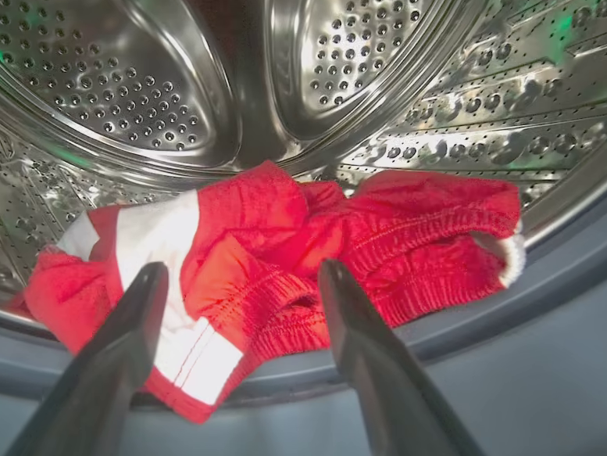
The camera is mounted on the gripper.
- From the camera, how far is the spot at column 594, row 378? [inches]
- 5.4 inches
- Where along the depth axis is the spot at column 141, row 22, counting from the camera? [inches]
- 11.7 inches
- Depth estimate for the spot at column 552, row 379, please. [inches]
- 5.7 inches
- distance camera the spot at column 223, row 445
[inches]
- 6.7 inches
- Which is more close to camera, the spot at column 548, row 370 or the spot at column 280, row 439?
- The spot at column 548, row 370
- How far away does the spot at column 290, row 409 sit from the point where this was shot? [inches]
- 7.3 inches
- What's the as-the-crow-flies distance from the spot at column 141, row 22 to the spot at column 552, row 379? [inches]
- 13.8 inches
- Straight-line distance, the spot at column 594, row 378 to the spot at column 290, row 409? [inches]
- 4.6 inches
